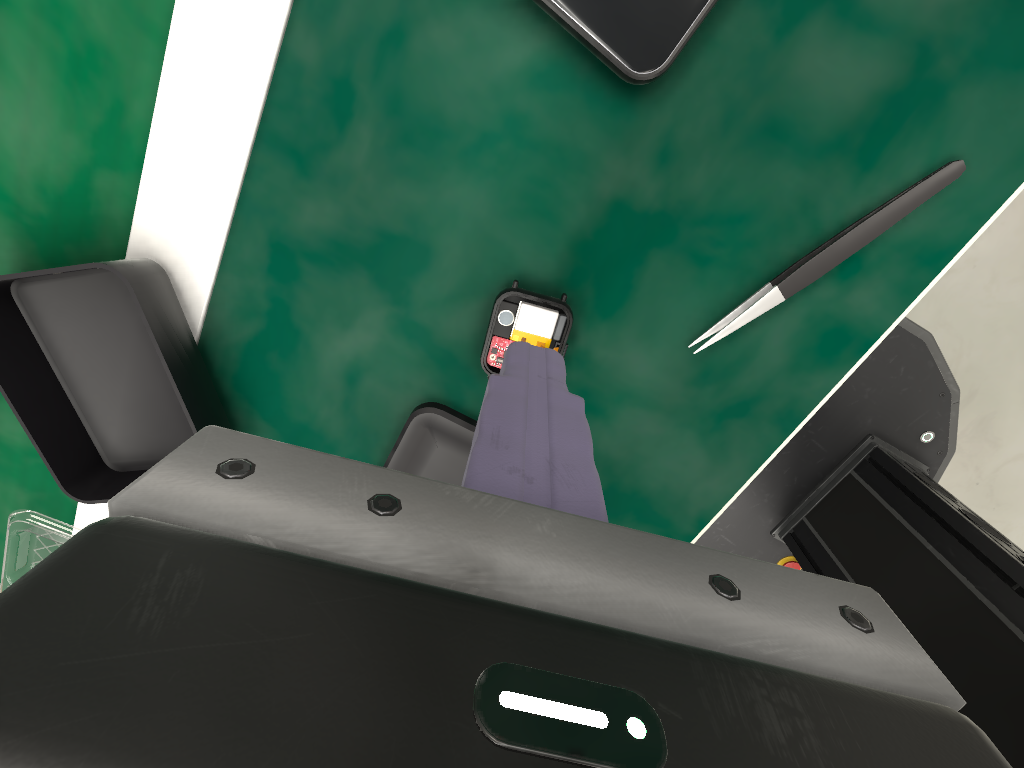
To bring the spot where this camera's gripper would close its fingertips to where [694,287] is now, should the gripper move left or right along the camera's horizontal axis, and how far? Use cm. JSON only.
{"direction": "right", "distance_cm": 7.5}

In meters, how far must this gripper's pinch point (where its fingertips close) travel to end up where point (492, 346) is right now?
0.043

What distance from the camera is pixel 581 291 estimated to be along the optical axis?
0.717ft

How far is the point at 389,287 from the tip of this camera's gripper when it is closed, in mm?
83

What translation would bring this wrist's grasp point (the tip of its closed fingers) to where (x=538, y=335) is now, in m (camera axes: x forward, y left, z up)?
(0.034, -0.005, 0.018)

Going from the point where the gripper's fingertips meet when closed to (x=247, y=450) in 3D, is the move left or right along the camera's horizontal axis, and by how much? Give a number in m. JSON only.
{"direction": "left", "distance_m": 0.045}

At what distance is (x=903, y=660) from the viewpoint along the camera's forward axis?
0.218 ft

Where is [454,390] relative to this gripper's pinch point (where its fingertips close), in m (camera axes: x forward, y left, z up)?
(0.057, 0.035, -0.007)

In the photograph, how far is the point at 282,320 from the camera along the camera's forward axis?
0.231 metres

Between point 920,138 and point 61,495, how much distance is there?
1.517 feet

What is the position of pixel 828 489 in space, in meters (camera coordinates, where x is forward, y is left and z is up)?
(0.821, -0.537, -0.179)

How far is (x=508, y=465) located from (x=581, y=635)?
0.049 meters

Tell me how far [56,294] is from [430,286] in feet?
0.581

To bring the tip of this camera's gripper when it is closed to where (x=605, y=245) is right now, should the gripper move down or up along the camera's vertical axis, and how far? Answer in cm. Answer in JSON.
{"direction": "up", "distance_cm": 5.6}

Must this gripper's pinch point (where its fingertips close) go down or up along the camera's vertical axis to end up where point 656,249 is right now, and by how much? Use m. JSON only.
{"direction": "up", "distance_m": 0.054}

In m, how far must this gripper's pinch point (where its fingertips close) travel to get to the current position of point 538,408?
0.054

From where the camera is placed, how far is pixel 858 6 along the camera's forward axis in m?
0.172

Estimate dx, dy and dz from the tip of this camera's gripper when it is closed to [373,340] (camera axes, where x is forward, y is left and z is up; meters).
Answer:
(0.048, 0.073, 0.017)

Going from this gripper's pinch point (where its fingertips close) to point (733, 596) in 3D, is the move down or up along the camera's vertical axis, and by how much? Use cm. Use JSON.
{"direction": "down", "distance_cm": 3.4}

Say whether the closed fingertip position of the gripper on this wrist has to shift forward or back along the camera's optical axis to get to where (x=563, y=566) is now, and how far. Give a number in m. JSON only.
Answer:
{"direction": "back", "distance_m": 0.120}
